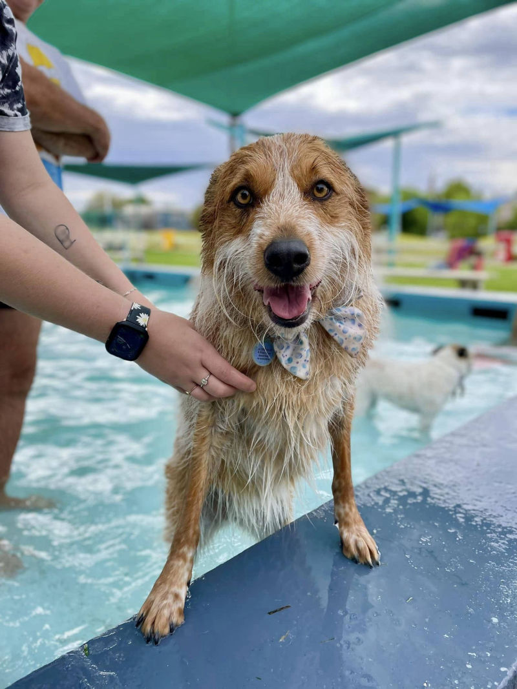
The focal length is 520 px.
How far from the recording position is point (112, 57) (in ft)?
13.5

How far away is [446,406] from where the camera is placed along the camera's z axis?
475cm

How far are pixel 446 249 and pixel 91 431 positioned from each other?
983 inches

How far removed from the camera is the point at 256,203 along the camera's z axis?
4.58 feet

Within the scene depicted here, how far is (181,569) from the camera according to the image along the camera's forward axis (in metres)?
1.39

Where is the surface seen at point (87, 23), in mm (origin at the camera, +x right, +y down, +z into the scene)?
(-1169, -2196, 3529)

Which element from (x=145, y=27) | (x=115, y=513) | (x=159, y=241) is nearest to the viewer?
(x=115, y=513)

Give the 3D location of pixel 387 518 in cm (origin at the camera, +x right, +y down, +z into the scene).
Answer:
(42, 57, 168)

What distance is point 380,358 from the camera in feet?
14.4

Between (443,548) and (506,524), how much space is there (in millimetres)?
271

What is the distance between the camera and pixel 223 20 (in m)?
3.58

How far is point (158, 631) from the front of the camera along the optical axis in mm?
1208

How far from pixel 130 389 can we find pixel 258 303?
418 centimetres

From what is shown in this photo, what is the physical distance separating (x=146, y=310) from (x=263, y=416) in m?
0.45

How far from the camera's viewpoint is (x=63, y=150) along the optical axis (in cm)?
238

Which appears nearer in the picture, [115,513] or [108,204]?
[115,513]

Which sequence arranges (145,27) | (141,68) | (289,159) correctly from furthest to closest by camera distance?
(141,68) → (145,27) → (289,159)

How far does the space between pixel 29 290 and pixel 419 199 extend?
25.8 metres

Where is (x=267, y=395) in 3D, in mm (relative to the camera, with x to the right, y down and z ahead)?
(24, 143, 1444)

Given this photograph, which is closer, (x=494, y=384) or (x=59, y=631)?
(x=59, y=631)

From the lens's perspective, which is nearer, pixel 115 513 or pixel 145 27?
pixel 115 513

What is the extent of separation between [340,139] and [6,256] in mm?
11635

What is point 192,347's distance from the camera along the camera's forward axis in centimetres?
138
